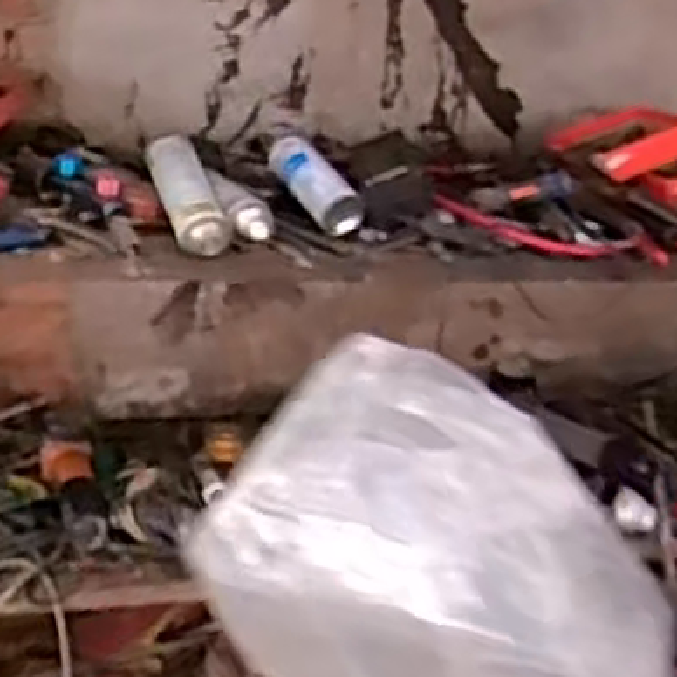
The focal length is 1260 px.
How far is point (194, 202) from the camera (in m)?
1.504
